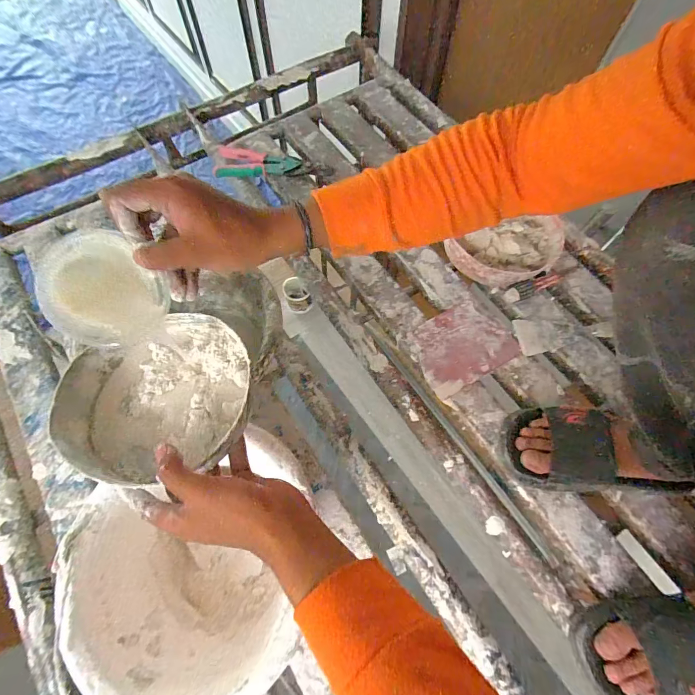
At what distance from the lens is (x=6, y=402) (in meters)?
0.592

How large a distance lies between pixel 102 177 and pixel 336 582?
1016 millimetres

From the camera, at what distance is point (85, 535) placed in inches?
14.17

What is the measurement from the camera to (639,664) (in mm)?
430

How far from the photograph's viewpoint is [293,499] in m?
0.295

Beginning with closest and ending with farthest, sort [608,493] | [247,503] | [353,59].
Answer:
[247,503] → [608,493] → [353,59]

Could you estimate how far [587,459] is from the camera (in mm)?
504

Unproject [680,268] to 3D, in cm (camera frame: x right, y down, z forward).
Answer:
(20.3, -4.8, 22.3)

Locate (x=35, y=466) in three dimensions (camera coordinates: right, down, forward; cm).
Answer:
(-46.3, 17.6, 54.3)

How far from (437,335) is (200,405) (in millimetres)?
408

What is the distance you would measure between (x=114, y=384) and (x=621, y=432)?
2.095ft

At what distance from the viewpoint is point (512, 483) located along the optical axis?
0.530m

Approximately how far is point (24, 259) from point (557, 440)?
996 mm

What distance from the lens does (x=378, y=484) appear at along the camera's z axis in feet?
1.753

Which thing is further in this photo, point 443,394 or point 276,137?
point 276,137

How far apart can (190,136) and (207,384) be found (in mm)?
823

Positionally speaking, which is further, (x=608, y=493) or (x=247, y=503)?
(x=608, y=493)

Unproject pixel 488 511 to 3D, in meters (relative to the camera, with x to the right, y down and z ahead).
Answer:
(0.202, 0.234, 0.522)

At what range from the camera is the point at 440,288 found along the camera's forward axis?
66.5 cm

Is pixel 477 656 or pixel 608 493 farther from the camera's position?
pixel 608 493

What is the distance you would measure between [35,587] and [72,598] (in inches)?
8.95

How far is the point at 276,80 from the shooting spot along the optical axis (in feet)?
3.068

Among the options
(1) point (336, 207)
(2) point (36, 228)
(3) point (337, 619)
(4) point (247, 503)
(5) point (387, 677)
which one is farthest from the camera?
(2) point (36, 228)
